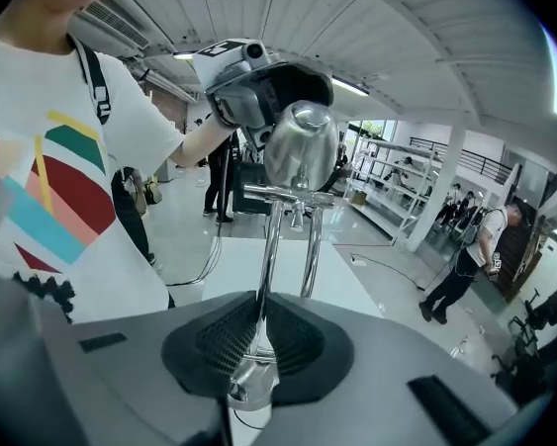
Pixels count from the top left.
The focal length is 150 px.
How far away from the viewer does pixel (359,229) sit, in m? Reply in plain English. In camera coordinates, pixel (359,229) has a depth of 2.896 m.
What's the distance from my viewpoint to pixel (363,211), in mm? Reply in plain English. The distance between the lens and pixel (363,211) is 3454 mm.
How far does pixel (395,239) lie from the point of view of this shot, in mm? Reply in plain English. From where the picture was taken, pixel (395,239) is about 2663 mm away.
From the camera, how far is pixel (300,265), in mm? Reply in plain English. The range from the camera to pixel (300,265) is 644 mm.
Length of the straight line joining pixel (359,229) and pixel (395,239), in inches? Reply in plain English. In the real scene, pixel (359,229) and pixel (395,239) are separated by 30.6 in, point to point.
